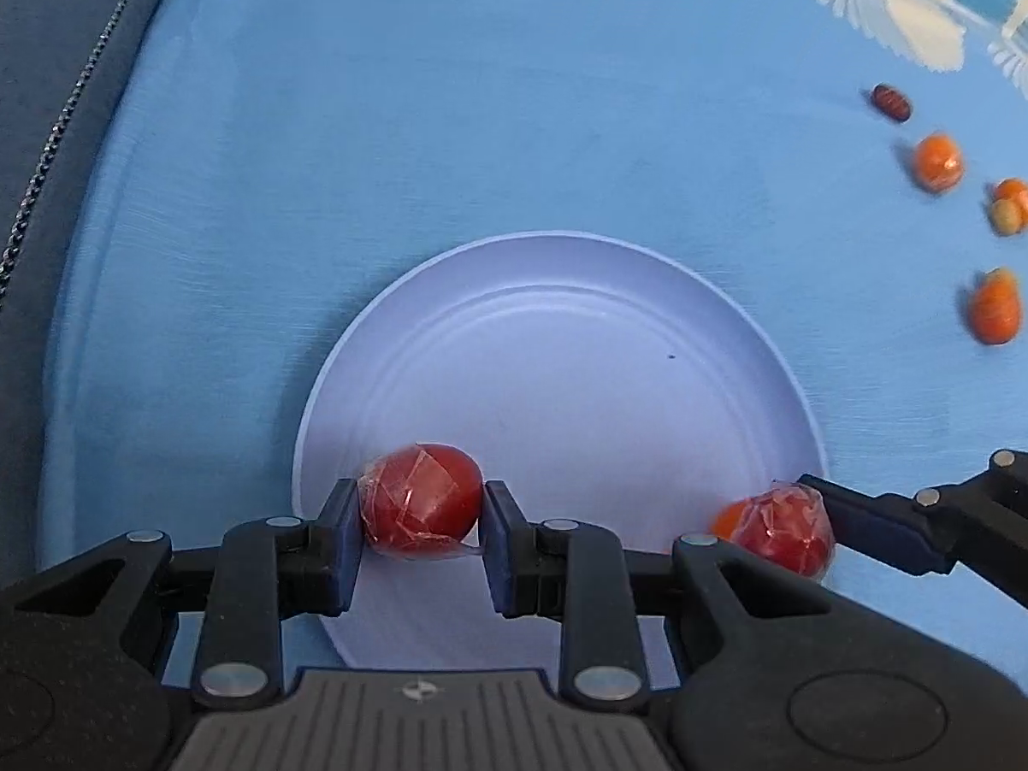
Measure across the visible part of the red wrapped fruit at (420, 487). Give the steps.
Real span ~ 2.6 cm
Opposite edges: (420, 444), (420, 557)
Span in the image = 557 - 444 = 113 px
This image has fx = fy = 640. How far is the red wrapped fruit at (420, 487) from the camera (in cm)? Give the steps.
Distance from the camera = focal length * real span / span in the image = 640 * 2.6 / 113 = 14.7 cm
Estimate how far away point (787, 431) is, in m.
0.226
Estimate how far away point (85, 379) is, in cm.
21.5
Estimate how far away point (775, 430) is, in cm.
22.9
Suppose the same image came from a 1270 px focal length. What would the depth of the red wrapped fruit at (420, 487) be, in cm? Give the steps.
Distance from the camera = focal length * real span / span in the image = 1270 * 2.6 / 113 = 29.2 cm
